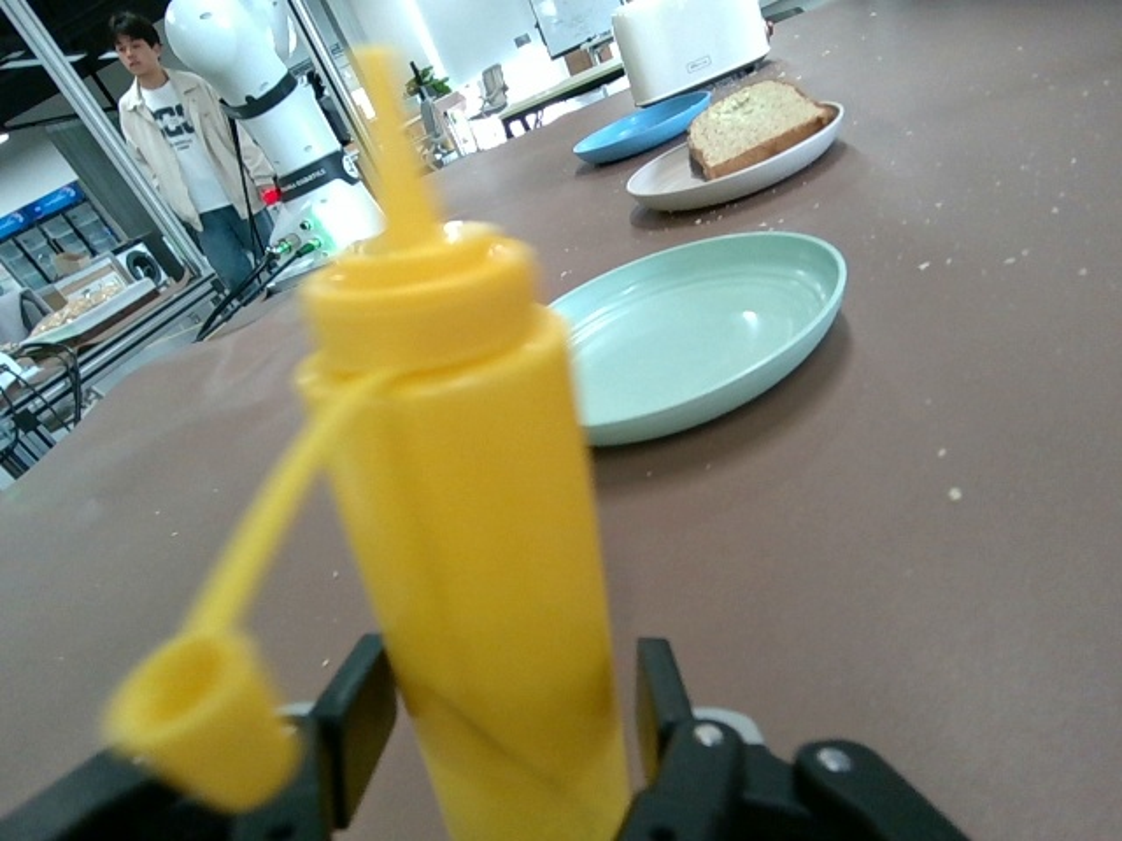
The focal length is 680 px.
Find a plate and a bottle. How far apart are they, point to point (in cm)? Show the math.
Plate: pixel (688, 332), depth ≈ 38.4 cm
Bottle: pixel (461, 480), depth ≈ 9.6 cm
Difference across the image ≈ 10.3 cm
Depth difference = 38.4 − 9.6 = 28.8 cm
Distance = √(difference across the image² + depth difference²) = √(10.3² + 28.8²) = 30.6 cm
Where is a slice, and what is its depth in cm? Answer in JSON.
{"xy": [765, 118], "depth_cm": 62.2}
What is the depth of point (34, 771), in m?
0.291
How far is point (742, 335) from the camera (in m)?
0.357
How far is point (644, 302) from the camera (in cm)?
44.0
